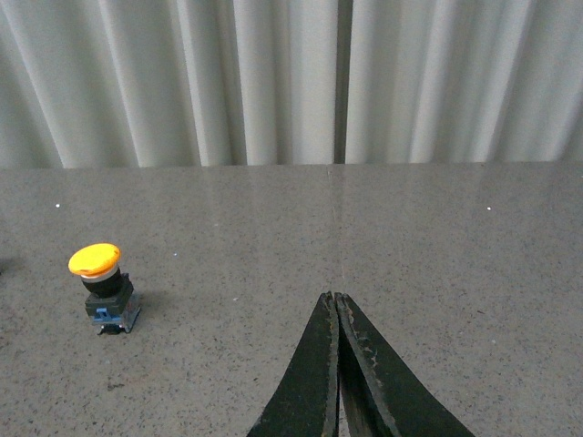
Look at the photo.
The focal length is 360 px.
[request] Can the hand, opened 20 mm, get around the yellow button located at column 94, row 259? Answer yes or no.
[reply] No.
